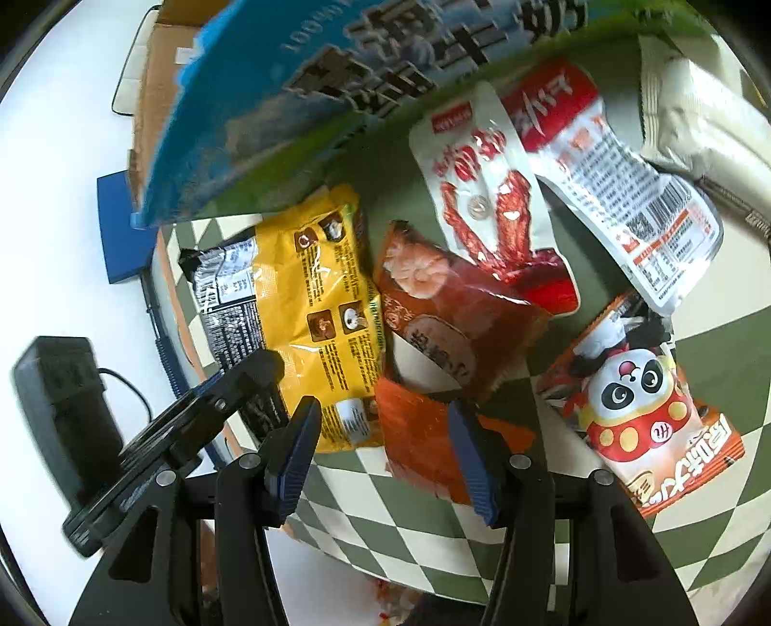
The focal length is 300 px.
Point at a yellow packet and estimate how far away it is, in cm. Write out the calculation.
Position in the image: (317, 301)
Endpoints: (263, 336), (380, 310)
Span in pixels = √((380 − 263)² + (336 − 310)²) = 120 px
Real span ≈ 6.4 cm
Distance from the camera = focal length × real span ÷ span in pixels = 300 × 6.4 ÷ 120 = 16.0 cm
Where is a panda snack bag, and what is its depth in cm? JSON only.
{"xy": [619, 385], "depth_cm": 8.9}
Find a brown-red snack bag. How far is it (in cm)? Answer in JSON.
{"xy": [470, 322], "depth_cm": 13.4}
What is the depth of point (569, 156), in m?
0.09
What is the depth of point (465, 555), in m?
0.20
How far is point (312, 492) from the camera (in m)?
0.32
